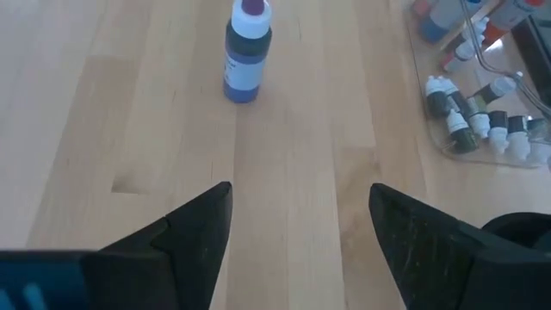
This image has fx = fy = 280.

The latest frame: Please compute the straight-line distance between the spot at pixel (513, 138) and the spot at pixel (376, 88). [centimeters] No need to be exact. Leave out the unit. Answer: 15
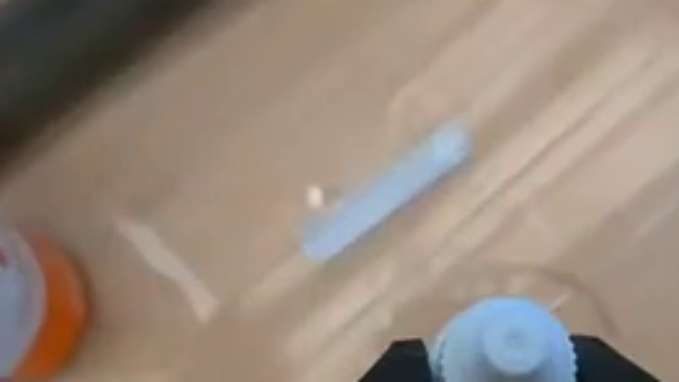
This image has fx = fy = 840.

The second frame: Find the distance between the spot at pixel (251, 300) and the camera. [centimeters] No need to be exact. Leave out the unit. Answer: 19
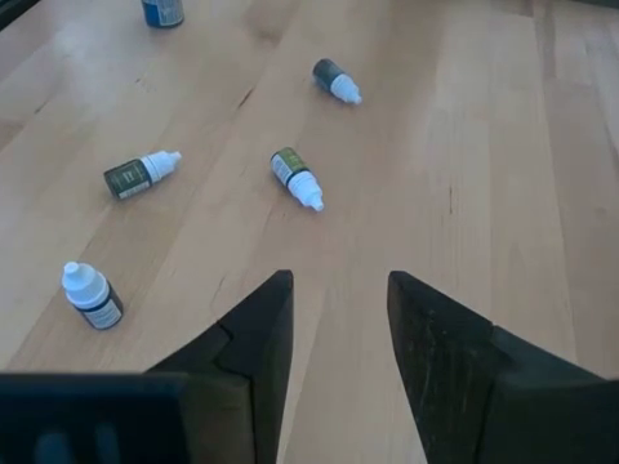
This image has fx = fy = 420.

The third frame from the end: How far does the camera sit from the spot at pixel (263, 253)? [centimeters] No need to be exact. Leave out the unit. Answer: 21
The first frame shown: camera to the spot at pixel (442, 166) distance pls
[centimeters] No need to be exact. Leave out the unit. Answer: 28
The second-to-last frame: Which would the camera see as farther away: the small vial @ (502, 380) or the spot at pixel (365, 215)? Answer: spot at pixel (365, 215)
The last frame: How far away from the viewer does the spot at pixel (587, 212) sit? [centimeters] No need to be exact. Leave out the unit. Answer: 28
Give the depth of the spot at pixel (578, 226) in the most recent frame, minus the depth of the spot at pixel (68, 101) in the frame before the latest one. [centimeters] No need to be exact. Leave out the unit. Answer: 7
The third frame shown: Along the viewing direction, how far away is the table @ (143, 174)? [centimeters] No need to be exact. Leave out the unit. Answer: 25
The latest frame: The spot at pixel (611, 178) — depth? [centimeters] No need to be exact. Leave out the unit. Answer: 31
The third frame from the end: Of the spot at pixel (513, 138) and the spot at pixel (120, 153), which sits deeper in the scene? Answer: spot at pixel (513, 138)
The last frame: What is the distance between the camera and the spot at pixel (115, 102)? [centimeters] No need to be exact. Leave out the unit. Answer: 31
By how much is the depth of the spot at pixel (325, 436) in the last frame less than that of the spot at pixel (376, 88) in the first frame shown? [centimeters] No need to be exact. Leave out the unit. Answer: 11
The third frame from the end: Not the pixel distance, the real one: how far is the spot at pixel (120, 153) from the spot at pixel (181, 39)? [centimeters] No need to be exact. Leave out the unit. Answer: 13
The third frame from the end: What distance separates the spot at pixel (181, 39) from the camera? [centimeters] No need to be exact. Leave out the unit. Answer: 28
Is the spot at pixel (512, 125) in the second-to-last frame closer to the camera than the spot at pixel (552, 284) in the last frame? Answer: Yes
